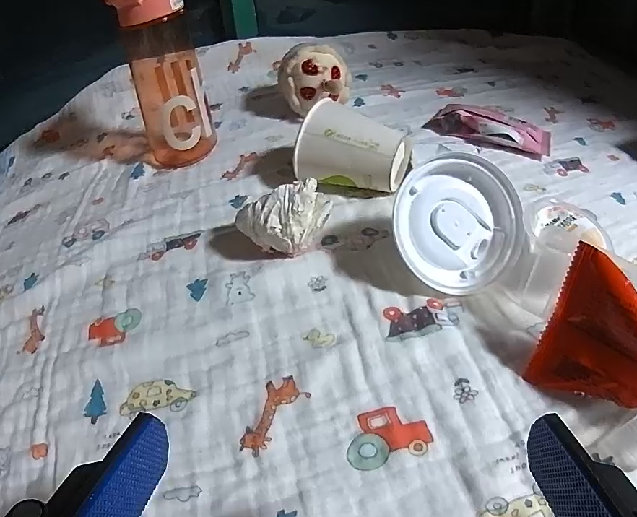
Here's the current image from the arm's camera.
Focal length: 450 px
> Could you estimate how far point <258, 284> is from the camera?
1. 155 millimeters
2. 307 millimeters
2. 307 millimeters
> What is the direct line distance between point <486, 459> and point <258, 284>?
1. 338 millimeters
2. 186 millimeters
2. 186 millimeters
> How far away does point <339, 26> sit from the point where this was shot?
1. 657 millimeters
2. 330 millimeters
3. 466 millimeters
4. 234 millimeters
1. 657 millimeters
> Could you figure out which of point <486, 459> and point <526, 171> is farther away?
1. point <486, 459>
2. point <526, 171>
2. point <526, 171>
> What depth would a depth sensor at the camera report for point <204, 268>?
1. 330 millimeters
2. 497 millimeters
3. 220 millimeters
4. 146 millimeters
1. 330 millimeters
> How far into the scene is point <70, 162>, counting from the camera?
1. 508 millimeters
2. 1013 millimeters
1. 508 millimeters
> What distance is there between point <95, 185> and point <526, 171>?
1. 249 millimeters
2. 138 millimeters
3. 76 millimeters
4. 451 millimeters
4. 451 millimeters
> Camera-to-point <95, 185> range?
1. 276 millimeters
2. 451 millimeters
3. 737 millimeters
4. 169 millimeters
2. 451 millimeters
